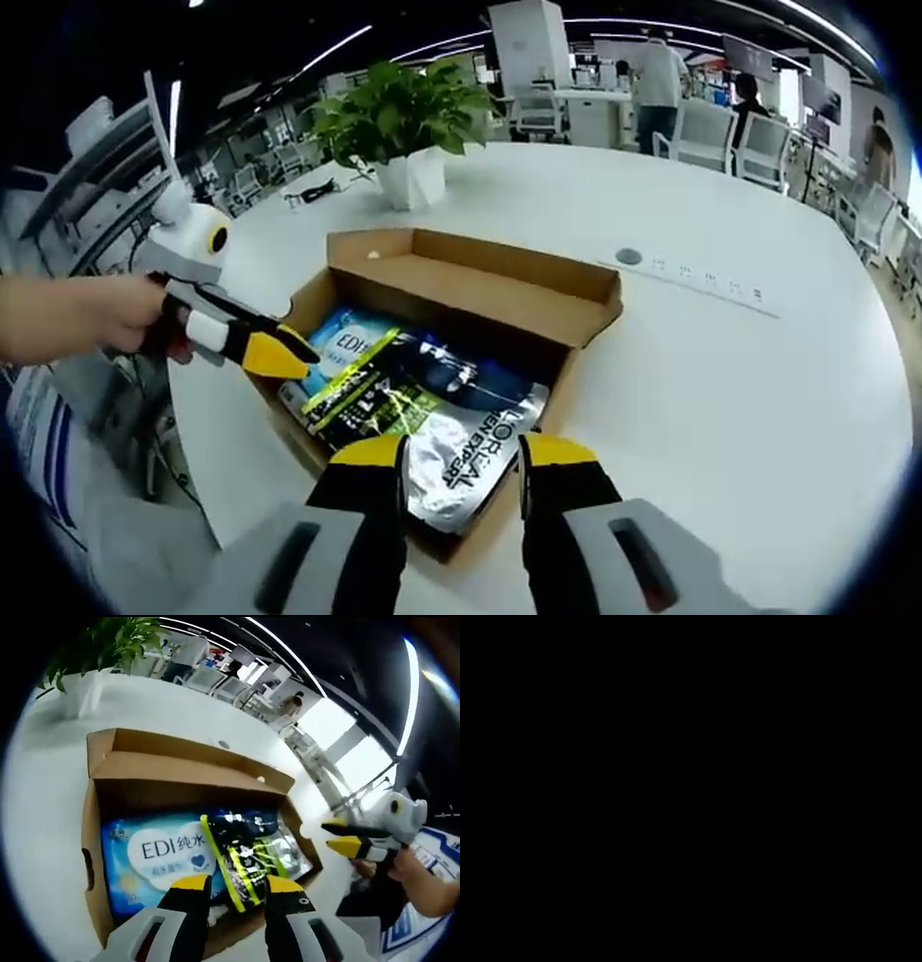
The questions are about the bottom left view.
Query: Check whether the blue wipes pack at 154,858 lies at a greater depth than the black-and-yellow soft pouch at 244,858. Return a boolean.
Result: false
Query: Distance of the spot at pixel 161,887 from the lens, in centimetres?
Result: 11.9
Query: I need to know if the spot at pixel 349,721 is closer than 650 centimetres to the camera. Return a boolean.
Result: true
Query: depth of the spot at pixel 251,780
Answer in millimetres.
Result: 290
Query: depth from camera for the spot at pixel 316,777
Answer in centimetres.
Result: 371.9
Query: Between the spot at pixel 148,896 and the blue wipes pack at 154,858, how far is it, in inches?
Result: 1.7
